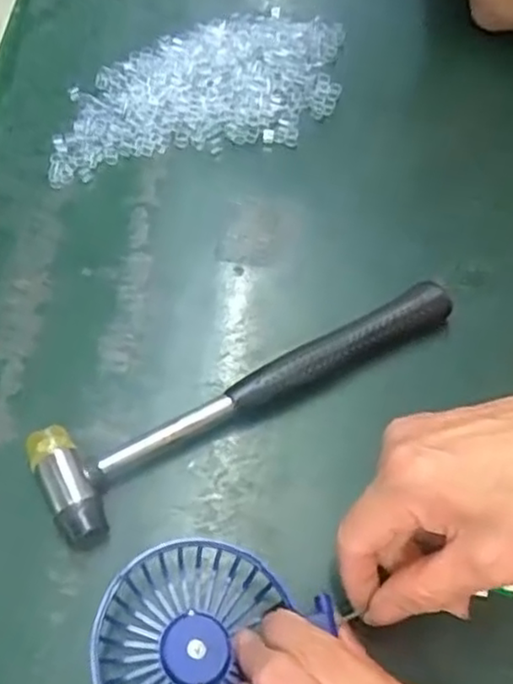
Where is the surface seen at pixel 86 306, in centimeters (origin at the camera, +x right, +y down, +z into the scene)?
(-10.2, -2.1, 38.8)

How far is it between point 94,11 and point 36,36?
5.0 centimetres

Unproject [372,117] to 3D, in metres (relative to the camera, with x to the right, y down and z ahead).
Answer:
(0.076, -0.153, 0.477)

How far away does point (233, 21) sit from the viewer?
484mm

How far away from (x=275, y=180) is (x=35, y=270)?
0.163 meters

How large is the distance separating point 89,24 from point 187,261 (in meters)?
0.232

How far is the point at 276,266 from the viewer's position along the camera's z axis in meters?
0.407

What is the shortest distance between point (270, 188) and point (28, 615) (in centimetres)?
28.5

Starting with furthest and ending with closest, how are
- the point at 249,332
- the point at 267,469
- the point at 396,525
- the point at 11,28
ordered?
the point at 11,28 → the point at 249,332 → the point at 267,469 → the point at 396,525

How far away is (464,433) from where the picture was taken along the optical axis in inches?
10.36

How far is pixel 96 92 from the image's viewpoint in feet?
1.521

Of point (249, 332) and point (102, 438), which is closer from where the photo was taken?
point (102, 438)

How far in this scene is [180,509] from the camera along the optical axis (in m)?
0.336

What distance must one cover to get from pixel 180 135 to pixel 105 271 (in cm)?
11.3

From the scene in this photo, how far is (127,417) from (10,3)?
35.5cm

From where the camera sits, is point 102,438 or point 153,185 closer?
point 102,438

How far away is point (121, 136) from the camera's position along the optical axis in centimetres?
44.2

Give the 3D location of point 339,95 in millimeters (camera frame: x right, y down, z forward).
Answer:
(54, -166, 470)

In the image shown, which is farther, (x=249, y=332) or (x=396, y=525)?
(x=249, y=332)

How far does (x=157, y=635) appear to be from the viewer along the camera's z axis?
0.301 metres

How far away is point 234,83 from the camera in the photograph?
46.2 centimetres

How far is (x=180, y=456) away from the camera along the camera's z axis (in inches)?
13.76

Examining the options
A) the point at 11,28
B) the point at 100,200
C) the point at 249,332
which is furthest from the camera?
the point at 11,28
